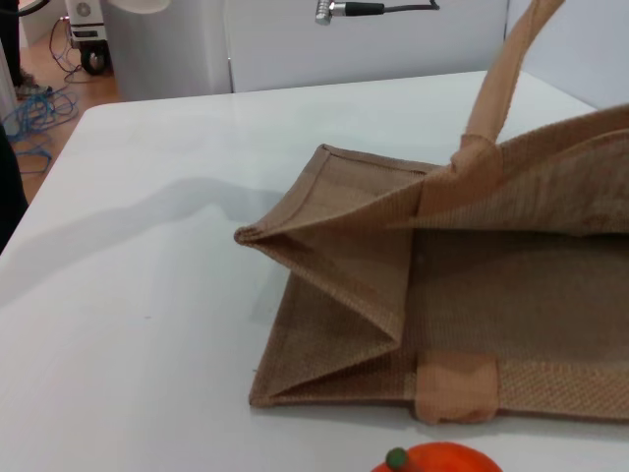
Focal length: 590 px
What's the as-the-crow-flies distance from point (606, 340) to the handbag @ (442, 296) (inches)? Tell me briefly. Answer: Somewhere around 3.9 inches.
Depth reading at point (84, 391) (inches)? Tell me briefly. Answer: Approximately 13.5 inches.
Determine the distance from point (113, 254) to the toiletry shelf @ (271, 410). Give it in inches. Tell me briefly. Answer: This image doesn't seem to have a toiletry shelf in it.
